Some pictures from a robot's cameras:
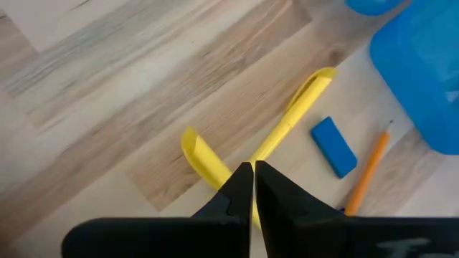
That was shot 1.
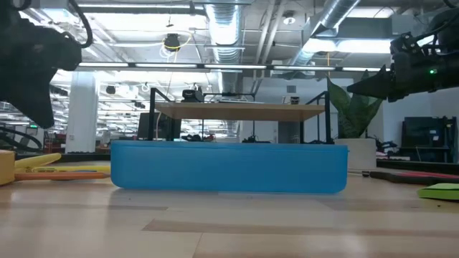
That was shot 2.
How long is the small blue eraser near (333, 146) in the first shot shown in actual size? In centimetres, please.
4.8 cm.
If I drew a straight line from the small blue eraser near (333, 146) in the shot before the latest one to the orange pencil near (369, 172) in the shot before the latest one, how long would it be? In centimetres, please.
4.0 cm.
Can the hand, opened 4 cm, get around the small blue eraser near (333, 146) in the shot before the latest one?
Yep.
